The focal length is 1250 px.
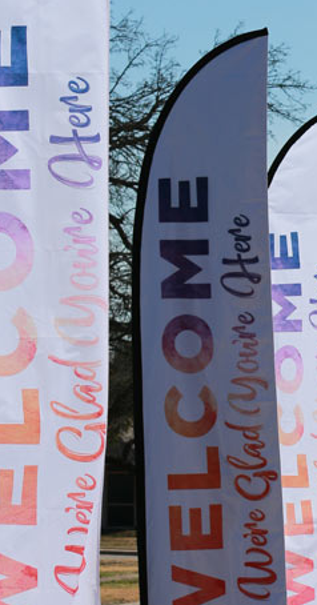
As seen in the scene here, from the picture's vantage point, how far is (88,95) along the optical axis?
220 inches

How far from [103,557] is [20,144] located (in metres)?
33.7

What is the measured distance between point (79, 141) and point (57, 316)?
0.78 m

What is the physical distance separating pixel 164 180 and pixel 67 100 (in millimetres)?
1202

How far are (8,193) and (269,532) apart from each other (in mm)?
2327

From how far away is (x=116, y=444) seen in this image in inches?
2176

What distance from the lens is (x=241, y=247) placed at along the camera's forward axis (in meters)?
6.60

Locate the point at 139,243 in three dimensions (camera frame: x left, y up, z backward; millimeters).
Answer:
(99, 300, -6455)

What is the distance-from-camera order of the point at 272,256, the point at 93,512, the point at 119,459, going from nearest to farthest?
the point at 93,512
the point at 272,256
the point at 119,459

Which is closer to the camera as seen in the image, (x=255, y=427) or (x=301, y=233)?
(x=255, y=427)

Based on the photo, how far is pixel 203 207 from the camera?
21.7ft

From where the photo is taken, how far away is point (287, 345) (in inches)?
338

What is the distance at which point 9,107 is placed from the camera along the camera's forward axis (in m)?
5.29

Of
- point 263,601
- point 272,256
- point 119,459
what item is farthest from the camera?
point 119,459

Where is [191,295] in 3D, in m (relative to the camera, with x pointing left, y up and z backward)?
(-0.17, 0.04, -6.44)

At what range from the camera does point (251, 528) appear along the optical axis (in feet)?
20.8

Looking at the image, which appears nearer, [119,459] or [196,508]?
[196,508]

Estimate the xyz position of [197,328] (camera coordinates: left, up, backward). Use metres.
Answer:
(-0.20, -0.13, -6.42)

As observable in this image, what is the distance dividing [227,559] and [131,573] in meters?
24.3

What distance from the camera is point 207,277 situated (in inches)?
256

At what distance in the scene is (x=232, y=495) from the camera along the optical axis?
632 centimetres

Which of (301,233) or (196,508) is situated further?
(301,233)

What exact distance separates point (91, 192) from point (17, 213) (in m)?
0.45
